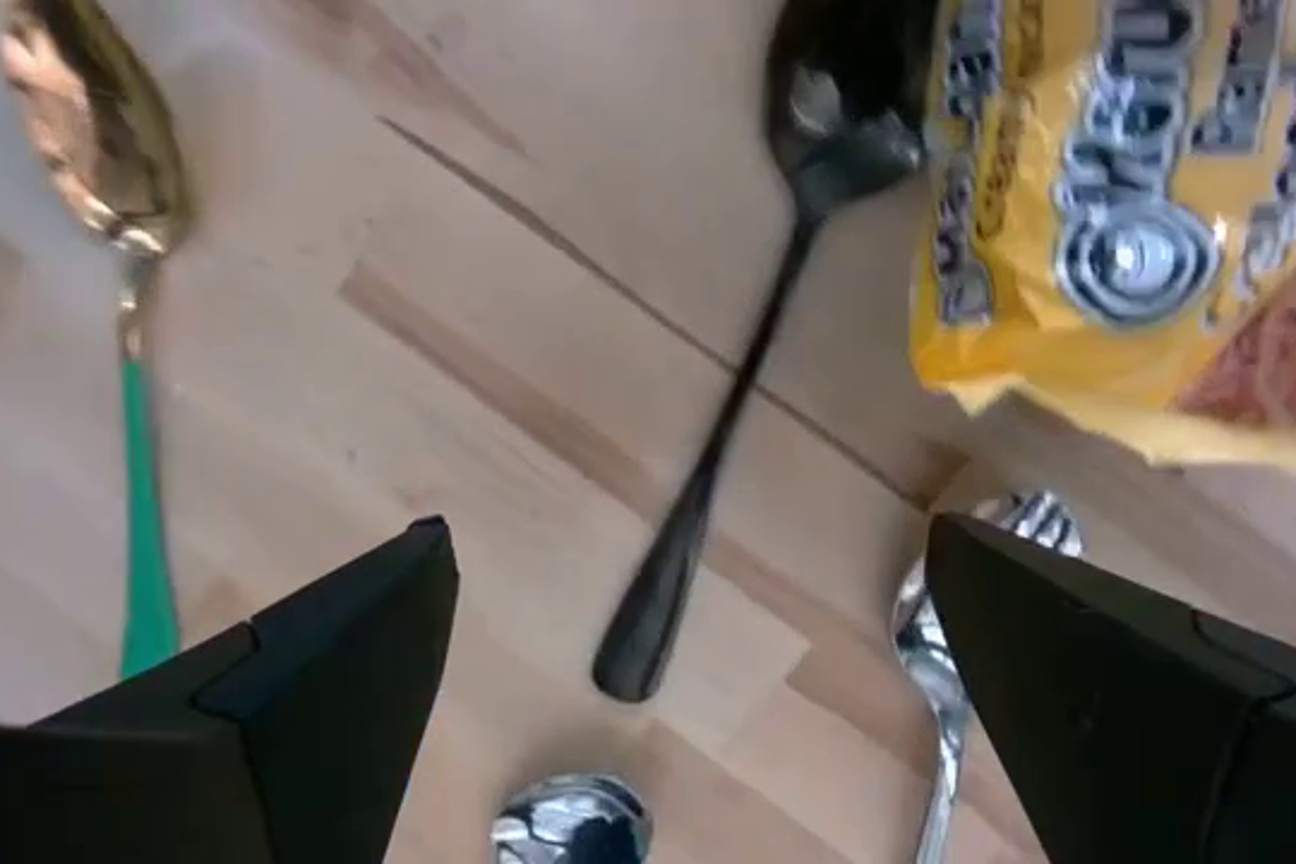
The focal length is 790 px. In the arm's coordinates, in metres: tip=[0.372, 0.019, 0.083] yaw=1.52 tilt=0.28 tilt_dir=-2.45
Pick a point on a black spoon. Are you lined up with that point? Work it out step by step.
Black spoon: pixel (742, 387)
Where the gripper would land: (744, 447)
Error right in the image: about -0.001 m
Error up in the image: about 0.015 m
Image right, in the arm's axes = (cos(yaw), sin(yaw)) = (cos(1.52), sin(1.52)) = (0.051, 0.999)
Image up, in the arm's axes = (-sin(yaw), cos(yaw)) = (-0.999, 0.051)
Move = error right * image right + error up * image up = -0.001 * (0.051, 0.999) + 0.015 * (-0.999, 0.051) = (-0.015, 0.000) m
Target = tip + move = (0.372, 0.019) + (-0.015, 0.000) = (0.357, 0.019) m
Distance to move = sqrt((-0.015)^2 + 0.000^2) = 0.015 m
Lined up (within 0.02 m)? 0.015 < 0.02, so yes
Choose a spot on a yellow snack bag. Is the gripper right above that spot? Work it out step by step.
Yellow snack bag: pixel (1170, 219)
Where the gripper would land: (744, 447)
Error right in the image: about 0.068 m
Error up in the image: about 0.049 m
Image right, in the arm's axes = (cos(yaw), sin(yaw)) = (cos(1.52), sin(1.52)) = (0.051, 0.999)
Image up, in the arm's axes = (-sin(yaw), cos(yaw)) = (-0.999, 0.051)
Move = error right * image right + error up * image up = 0.068 * (0.051, 0.999) + 0.049 * (-0.999, 0.051) = (-0.045, 0.070) m
Target = tip + move = (0.372, 0.019) + (-0.045, 0.070) = (0.327, 0.089) m
Distance to move = sqrt((-0.045)^2 + 0.070^2) = 0.083 m
Lined up (within 0.02 m)? 0.083 >= 0.02, so no
